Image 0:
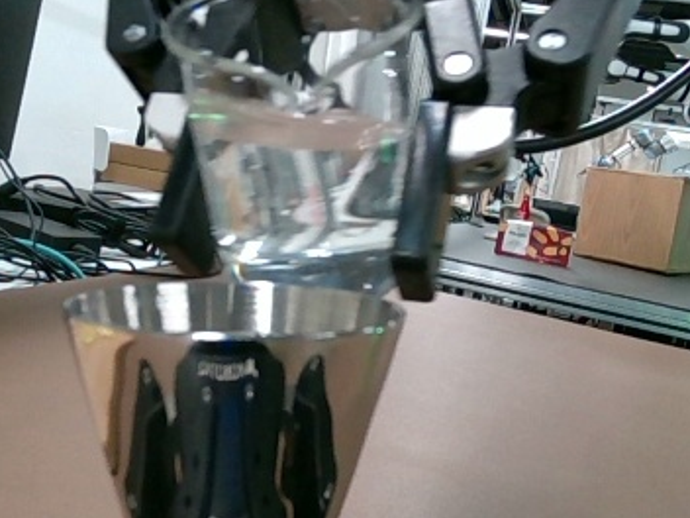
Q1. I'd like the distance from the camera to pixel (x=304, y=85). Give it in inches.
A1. 6.1 inches

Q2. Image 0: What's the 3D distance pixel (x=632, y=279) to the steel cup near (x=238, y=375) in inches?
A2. 91.7 inches

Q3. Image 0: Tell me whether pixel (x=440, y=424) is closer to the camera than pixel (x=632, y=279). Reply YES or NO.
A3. YES

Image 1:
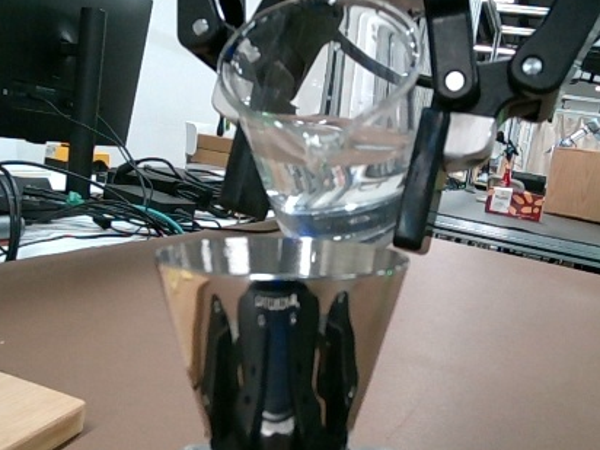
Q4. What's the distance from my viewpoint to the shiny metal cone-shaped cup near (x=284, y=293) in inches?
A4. 3.8 inches

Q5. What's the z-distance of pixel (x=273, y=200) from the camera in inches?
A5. 6.7 inches

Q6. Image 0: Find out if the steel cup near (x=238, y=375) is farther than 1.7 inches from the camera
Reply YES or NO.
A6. YES

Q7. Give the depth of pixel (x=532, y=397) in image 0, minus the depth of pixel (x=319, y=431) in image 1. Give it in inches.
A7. 24.2 inches

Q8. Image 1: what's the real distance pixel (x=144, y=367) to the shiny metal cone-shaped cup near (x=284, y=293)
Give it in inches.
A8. 13.4 inches

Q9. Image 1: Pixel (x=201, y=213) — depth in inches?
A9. 43.3 inches

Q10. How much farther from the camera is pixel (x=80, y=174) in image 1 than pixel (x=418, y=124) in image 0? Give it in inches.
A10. 31.1 inches

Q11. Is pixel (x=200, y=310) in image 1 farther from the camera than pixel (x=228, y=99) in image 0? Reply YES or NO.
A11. NO

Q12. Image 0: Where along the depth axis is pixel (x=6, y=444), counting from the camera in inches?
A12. 15.9 inches

